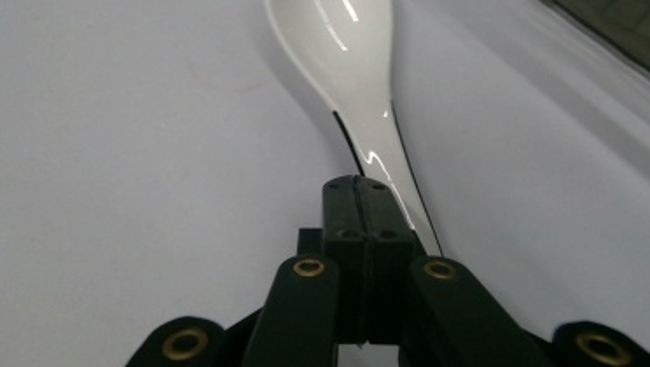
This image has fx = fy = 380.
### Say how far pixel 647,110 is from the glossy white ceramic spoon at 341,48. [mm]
Approximately 102mm.

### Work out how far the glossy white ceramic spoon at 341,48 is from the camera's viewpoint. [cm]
Roughly 12cm from the viewpoint.

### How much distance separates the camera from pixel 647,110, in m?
Roughly 0.13m.

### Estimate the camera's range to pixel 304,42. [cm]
Roughly 12cm.

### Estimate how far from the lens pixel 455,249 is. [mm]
Close to 112mm.

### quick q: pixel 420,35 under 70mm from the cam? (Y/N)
N.

